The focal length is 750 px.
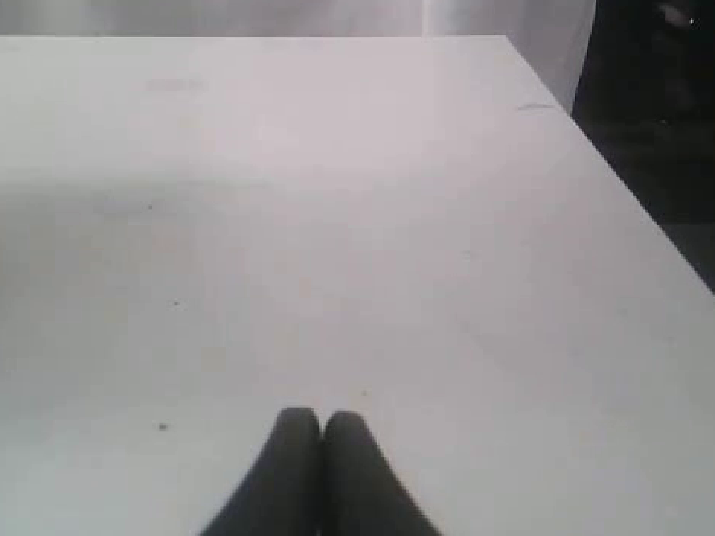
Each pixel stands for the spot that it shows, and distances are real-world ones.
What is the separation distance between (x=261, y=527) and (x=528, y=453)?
26.9 cm

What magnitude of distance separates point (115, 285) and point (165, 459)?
0.410 ft

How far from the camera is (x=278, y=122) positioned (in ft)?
1.856

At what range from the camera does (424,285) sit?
1.373ft

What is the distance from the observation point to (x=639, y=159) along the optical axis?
1997 millimetres

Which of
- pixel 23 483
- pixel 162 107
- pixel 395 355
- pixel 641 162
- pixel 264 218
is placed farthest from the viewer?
pixel 641 162

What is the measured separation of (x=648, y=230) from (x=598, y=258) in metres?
0.049

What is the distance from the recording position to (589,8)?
0.831 meters

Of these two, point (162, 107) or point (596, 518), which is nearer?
point (596, 518)

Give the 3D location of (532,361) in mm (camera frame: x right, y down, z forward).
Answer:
(86, 46, 375)

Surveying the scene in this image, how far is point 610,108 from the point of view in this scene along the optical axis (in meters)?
2.212

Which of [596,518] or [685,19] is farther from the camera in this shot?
[685,19]

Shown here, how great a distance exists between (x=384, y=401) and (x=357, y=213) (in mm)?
156

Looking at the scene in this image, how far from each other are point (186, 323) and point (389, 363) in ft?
0.349

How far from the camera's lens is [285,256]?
0.432m

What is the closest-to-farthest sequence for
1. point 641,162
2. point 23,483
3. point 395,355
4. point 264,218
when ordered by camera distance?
point 23,483 → point 395,355 → point 264,218 → point 641,162

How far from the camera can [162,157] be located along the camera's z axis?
0.517 meters

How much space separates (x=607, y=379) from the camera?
1.206 feet

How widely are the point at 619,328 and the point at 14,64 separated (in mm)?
524

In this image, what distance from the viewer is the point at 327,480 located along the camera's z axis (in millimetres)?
93

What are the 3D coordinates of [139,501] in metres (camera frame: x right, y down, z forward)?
(-0.087, 0.094, 0.299)

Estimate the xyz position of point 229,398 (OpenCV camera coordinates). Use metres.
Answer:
(-0.059, 0.060, 0.345)
